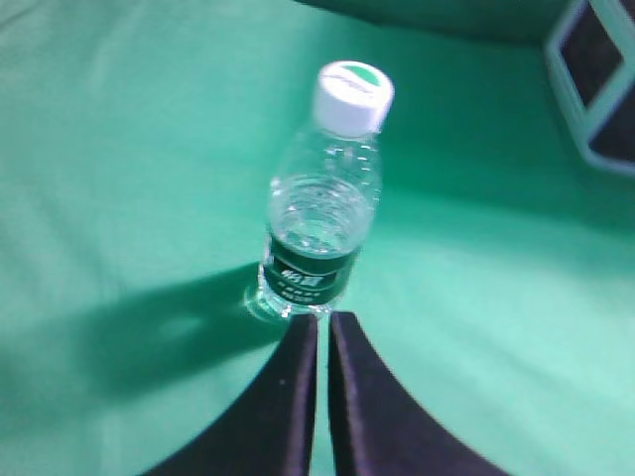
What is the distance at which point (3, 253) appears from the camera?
33.7 centimetres

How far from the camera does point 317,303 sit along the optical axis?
0.30 meters

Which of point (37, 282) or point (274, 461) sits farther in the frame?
point (37, 282)

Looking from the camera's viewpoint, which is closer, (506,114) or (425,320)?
(425,320)

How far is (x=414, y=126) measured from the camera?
0.50 m

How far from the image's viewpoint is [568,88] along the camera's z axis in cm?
56.5

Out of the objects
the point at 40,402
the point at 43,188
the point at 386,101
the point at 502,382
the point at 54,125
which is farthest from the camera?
the point at 54,125

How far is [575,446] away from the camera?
30.3cm

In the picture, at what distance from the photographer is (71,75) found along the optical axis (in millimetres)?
468

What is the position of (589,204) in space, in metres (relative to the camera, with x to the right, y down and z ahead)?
(0.250, -0.016, 0.452)

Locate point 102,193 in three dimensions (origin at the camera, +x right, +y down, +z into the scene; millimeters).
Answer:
(-167, -22, 382)

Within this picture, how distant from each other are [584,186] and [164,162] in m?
0.39

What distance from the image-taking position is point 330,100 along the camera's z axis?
0.667 feet

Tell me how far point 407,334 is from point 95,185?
10.37 inches

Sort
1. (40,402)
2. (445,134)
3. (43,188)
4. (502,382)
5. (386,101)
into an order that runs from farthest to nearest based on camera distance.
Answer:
(445,134) > (43,188) > (502,382) > (40,402) > (386,101)

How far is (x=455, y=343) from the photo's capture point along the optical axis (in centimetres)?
33.9

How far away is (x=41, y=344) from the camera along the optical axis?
301 millimetres

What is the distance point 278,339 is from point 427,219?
168mm

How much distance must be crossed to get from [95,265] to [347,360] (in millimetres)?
295

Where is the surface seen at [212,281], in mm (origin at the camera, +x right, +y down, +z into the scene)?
(-74, 42, 346)

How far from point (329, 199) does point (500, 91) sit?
0.40m

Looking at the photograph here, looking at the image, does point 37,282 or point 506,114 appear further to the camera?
point 506,114

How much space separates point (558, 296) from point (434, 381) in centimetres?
13.2
